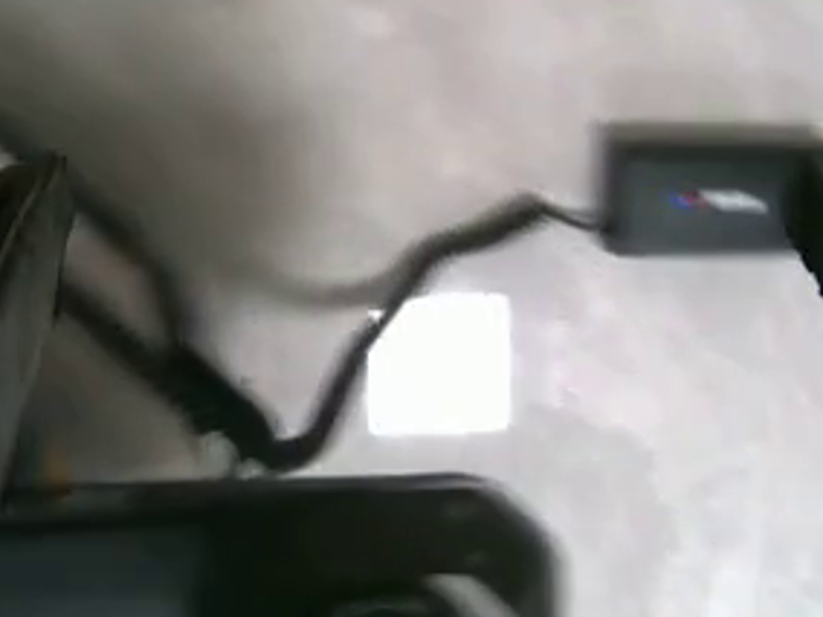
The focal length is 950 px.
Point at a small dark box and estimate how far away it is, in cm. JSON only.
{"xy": [699, 178], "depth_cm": 78.8}
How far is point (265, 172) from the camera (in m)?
0.796
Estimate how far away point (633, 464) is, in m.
0.863
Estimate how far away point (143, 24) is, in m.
0.758
